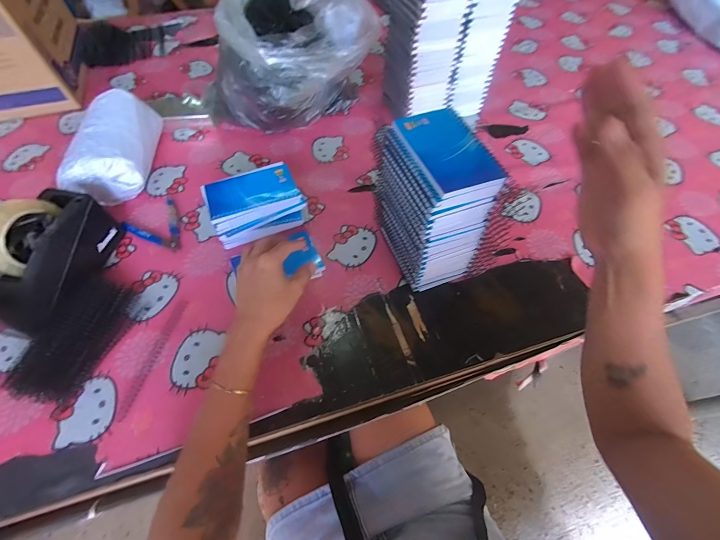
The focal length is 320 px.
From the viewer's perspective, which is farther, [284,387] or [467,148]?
[284,387]

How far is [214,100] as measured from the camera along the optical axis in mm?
702

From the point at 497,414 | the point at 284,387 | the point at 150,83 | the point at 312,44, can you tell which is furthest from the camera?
the point at 497,414

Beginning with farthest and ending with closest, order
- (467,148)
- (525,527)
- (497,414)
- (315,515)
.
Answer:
(497,414) → (525,527) → (315,515) → (467,148)

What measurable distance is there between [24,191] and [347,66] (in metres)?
0.662

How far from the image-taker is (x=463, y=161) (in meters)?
0.357

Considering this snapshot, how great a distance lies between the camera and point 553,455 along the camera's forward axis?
119.3 centimetres

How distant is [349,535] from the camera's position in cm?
43.1

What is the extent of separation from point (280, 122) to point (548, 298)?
1.889 feet

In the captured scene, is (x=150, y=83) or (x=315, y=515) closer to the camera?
(x=315, y=515)

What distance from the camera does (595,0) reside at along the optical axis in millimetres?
1062

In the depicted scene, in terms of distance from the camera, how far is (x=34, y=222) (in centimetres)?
44.3

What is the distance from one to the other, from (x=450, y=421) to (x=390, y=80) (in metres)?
1.147

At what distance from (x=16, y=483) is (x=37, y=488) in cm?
2.6

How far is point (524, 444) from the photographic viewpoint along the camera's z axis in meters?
1.214

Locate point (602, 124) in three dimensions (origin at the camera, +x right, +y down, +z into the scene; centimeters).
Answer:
(18.4, -11.0, 24.6)

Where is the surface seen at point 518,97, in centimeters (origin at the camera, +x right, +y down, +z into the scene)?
(38.2, -41.6, 78.4)

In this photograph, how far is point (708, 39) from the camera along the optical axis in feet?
3.039

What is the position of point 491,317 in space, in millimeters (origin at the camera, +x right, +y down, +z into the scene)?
(193, 70, 477)

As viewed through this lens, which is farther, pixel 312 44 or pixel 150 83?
pixel 150 83

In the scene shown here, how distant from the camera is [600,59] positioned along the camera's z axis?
0.864 meters

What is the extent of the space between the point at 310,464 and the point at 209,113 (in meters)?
0.729

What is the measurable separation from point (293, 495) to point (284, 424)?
207 millimetres
